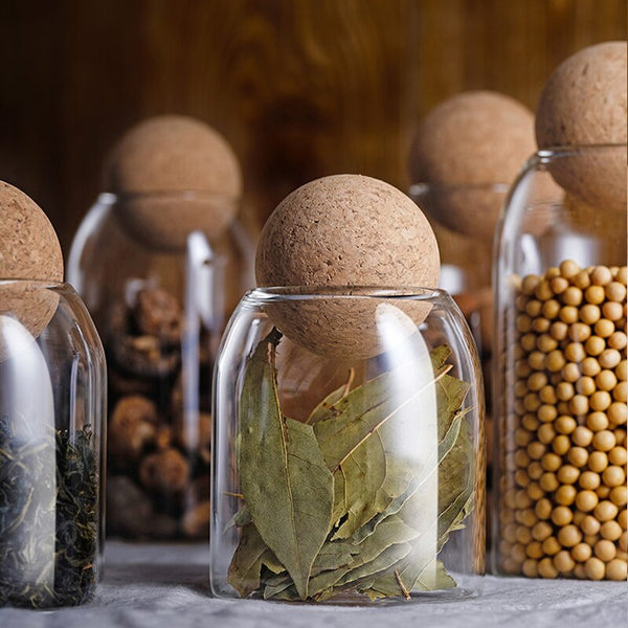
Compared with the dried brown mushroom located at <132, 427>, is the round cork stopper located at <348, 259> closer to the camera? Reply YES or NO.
YES
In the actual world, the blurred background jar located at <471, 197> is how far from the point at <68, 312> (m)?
Looks like 0.225 m.
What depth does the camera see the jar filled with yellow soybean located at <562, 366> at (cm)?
Close to 64.2 cm.
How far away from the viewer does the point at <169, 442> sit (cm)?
74.4 cm or so.
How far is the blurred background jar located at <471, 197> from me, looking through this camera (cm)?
74.5 cm.
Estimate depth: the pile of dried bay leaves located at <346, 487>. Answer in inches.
Roughly 22.4 in from the viewpoint.
